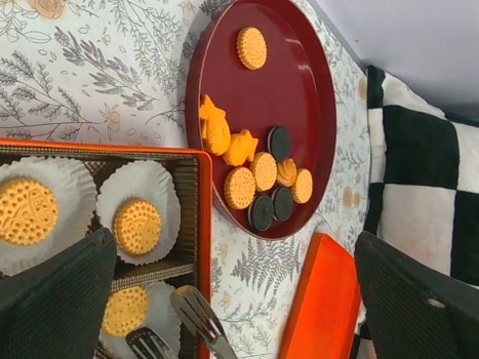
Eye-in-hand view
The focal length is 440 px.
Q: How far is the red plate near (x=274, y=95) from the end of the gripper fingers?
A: approx 44.7 cm
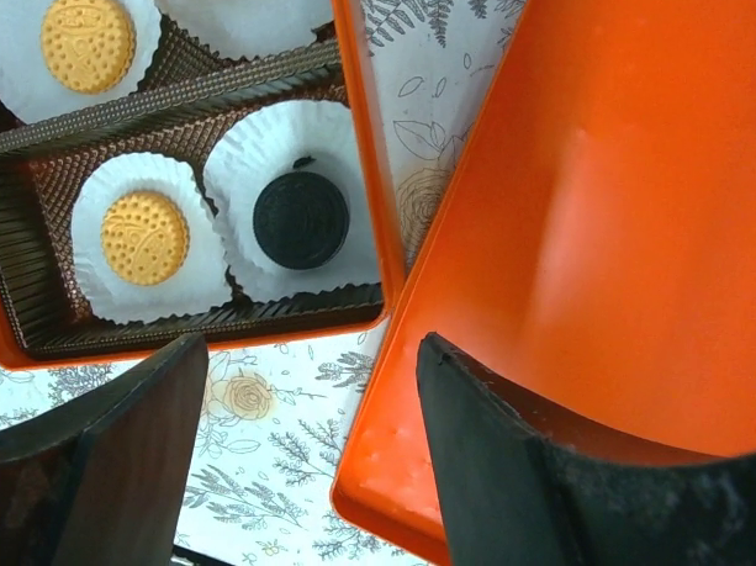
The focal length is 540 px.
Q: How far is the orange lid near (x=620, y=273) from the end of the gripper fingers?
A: approx 16.3 cm
